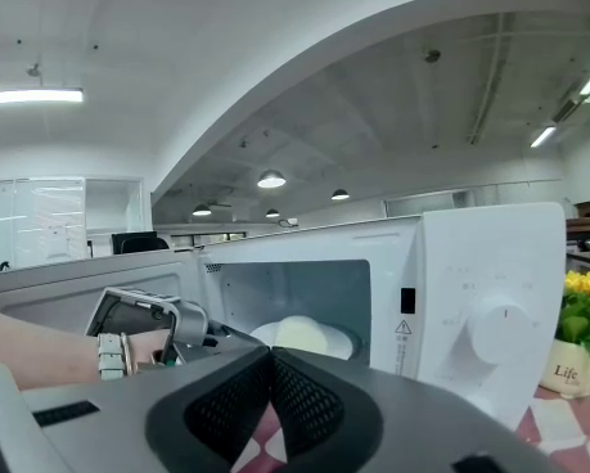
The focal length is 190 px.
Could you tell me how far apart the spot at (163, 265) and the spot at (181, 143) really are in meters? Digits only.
2.42
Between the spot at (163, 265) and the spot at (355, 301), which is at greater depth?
spot at (355, 301)
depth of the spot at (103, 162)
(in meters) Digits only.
2.16
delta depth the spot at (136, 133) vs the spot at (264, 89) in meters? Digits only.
1.25
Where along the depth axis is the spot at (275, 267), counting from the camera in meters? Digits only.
0.51
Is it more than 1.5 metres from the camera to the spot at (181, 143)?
Yes
